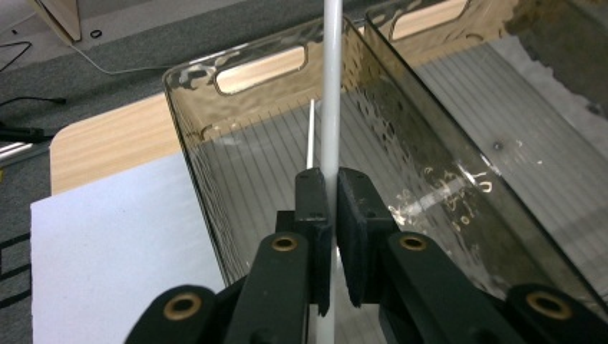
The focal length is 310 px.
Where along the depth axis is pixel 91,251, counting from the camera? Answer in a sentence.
The photo places pixel 91,251 at a depth of 251 millimetres.

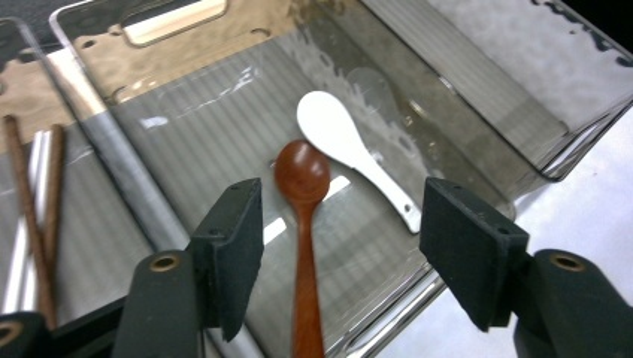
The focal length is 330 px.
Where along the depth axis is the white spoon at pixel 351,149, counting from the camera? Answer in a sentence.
The photo places the white spoon at pixel 351,149 at a depth of 254 millimetres.

